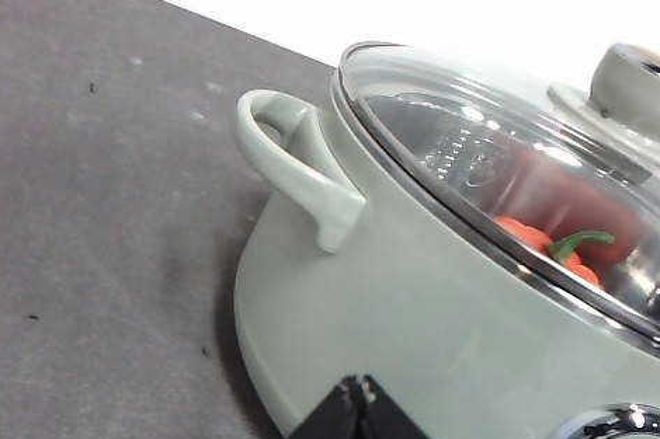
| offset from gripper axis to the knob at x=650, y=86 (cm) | right: 11.2, up: 5.2 |
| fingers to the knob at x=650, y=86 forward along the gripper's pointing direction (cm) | 13.8 |
